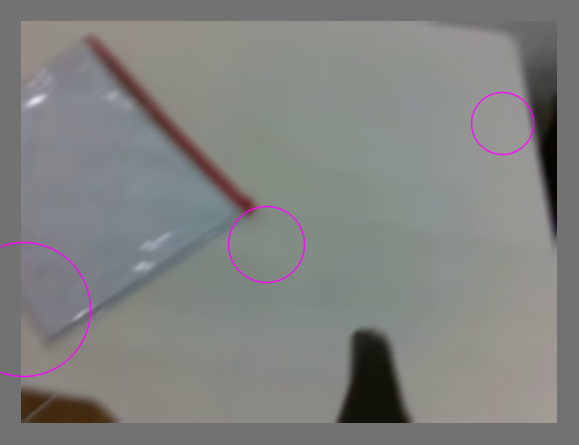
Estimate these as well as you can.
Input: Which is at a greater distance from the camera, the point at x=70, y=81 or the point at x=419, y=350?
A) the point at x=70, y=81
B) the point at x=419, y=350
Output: A)
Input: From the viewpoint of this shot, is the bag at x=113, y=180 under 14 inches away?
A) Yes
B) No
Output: B)
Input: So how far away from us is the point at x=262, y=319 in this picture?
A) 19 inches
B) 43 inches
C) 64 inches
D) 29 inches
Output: A)
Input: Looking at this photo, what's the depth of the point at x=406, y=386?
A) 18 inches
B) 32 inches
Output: A)
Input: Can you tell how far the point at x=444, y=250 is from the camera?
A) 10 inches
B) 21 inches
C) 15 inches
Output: B)
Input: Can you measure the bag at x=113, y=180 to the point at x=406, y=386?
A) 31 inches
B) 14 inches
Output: B)
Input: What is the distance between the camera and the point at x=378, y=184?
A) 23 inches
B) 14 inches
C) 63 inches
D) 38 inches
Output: A)
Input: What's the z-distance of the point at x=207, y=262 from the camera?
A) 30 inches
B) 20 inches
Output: B)
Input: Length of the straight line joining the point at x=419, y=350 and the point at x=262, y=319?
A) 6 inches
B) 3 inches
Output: A)
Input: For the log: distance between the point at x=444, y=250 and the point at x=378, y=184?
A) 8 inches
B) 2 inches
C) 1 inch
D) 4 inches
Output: D)
